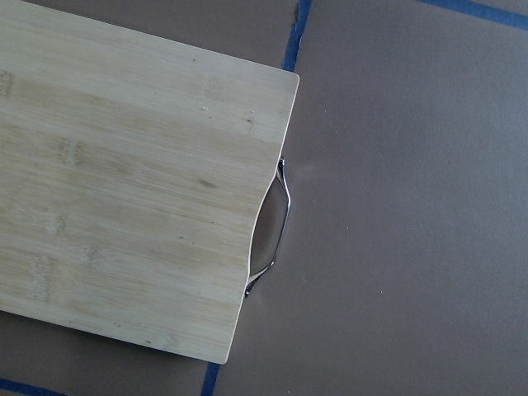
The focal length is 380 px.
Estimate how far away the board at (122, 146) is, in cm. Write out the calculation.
True size ≈ 24.1 cm
Endpoints: (75, 328), (151, 36)
Size in the image = √((151 - 75)² + (328 - 36)²) = 302 px
Depth = focal length × true size / size in the image = 380 × 24.1 / 302 = 30.3 cm
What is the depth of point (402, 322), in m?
0.325
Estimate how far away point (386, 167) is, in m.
0.312
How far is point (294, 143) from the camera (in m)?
0.309
